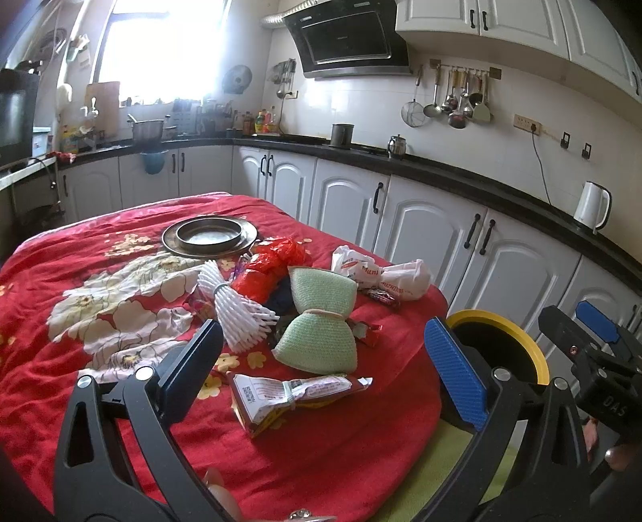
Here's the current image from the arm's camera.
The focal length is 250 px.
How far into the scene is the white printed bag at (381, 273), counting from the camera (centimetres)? From where the picture was taken, the white printed bag at (381, 273) is about 38.1 centimetres away.
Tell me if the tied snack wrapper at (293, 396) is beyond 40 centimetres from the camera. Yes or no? no
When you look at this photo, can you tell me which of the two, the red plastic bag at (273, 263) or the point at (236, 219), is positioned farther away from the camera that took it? Between the red plastic bag at (273, 263) and the point at (236, 219), the more distant from the lens is the point at (236, 219).
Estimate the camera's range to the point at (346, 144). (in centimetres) Looking through the camera, the point at (346, 144) is about 138.8 centimetres away.
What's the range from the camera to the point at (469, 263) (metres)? The range from the camera to the point at (469, 263) is 0.775 metres.
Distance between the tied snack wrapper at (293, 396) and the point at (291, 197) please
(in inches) Measured point to point, the tied snack wrapper at (293, 396) and the point at (291, 197) are 48.8 inches apart.
